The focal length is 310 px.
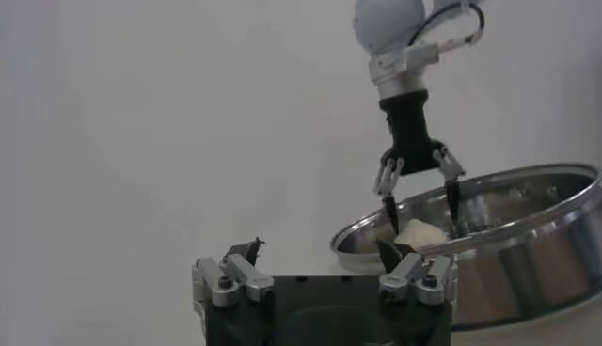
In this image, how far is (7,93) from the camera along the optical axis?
1.862 feet

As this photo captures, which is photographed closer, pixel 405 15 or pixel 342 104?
pixel 405 15

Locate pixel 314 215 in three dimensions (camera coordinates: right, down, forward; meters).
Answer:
(0.026, 0.088, 0.657)

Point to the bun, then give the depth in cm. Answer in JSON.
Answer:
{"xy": [420, 228], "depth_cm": 43.2}

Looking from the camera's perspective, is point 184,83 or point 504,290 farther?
point 184,83

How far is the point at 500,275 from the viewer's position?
234 mm

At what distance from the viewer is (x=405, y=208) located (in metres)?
0.493

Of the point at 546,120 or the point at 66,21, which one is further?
the point at 546,120

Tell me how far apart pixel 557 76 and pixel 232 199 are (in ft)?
2.743

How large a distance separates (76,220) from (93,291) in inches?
5.65

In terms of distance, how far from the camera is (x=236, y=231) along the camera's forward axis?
2.085 feet

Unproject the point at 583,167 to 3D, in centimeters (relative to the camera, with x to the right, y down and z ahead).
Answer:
(29.0, -0.7, 31.5)

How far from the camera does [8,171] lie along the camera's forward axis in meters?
0.571

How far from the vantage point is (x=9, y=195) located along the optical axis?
573 millimetres

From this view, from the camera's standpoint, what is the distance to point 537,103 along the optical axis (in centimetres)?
74.6

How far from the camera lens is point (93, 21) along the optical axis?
0.590 metres

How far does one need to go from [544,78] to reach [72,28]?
104.6cm

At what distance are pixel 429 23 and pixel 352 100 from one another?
12.49 inches
